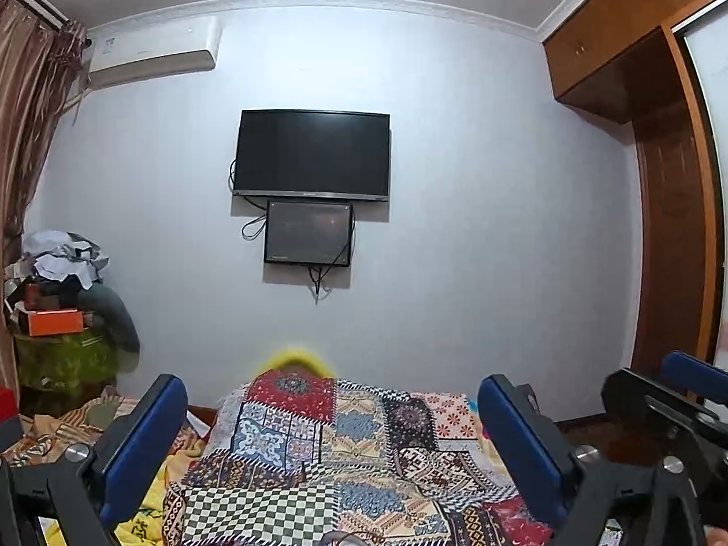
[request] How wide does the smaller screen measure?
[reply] approx. 0.39 metres
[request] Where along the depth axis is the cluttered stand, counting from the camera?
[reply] approx. 1.24 metres
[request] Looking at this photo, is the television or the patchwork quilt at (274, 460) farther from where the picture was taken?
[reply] the television
